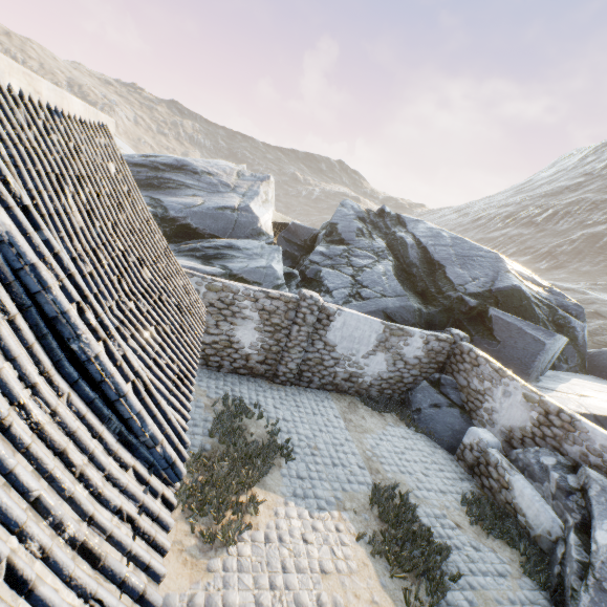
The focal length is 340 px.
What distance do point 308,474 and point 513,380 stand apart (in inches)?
270

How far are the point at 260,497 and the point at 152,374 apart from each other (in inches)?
177

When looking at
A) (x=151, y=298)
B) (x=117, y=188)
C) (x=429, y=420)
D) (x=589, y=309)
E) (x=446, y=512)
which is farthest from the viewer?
(x=589, y=309)

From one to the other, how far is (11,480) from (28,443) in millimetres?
210

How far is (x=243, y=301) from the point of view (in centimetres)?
1021

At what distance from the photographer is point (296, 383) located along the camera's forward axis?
1157cm

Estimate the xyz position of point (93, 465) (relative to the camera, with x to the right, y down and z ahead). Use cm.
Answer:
(-145, 112, 231)

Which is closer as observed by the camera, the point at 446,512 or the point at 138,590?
the point at 138,590

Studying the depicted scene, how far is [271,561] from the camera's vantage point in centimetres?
575

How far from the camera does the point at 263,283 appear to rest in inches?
561

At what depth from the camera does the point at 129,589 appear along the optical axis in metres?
2.07

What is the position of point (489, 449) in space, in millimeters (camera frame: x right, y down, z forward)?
(5293, 4157, 9828)

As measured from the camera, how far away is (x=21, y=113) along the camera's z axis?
10.5 feet

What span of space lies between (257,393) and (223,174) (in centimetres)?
1731

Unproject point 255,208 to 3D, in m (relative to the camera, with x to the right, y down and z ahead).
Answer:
(-2.86, -5.62, 19.52)

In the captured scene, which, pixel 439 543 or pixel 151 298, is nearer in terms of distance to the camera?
pixel 151 298

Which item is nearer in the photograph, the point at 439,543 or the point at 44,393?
the point at 44,393

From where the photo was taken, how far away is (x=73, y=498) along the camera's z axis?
198cm

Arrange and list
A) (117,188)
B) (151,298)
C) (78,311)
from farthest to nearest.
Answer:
(117,188), (151,298), (78,311)

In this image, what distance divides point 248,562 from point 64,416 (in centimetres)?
495

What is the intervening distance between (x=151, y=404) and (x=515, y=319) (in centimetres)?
1428

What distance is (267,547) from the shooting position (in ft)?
19.5

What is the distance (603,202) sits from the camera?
7356 centimetres
